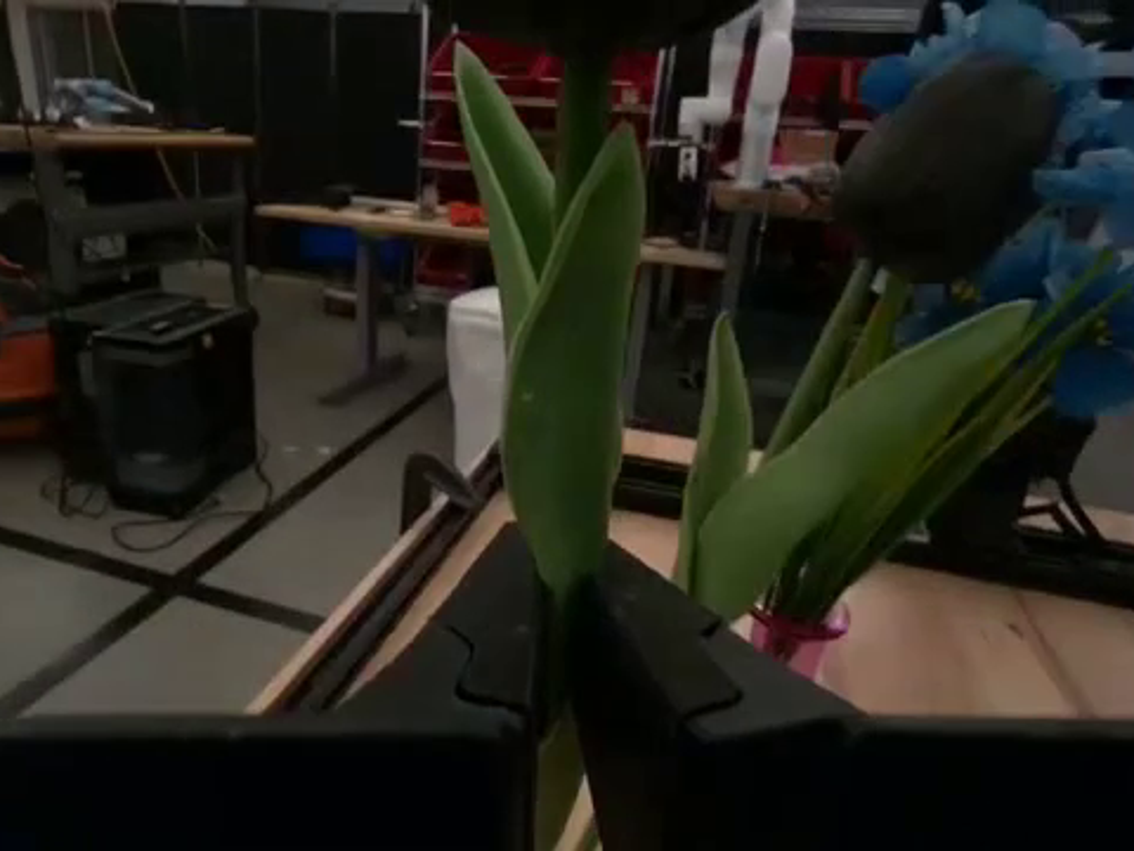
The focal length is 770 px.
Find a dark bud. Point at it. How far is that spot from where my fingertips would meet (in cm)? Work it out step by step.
Where the fingertips would meet: pixel (564, 566), depth ≈ 11.0 cm
Dark bud: pixel (939, 199), depth ≈ 14.8 cm
Forward = object depth - fingertip depth = 14.8 - 11.0 = 3.8 cm
Right of the fingertips ≈ 7.7 cm
Down from the fingertips ≈ -6.4 cm
Total distance = √(forward² + right² + down²) = √(3.8² + 7.7² + (-6.4)²) = 10.7 cm
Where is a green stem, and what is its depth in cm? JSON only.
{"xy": [587, 62], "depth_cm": 7.6}
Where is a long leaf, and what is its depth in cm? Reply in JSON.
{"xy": [858, 438], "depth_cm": 17.6}
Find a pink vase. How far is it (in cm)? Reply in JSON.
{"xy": [790, 639], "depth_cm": 25.3}
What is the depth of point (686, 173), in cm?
243.7
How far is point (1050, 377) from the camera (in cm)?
17.6
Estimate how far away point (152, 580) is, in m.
1.872
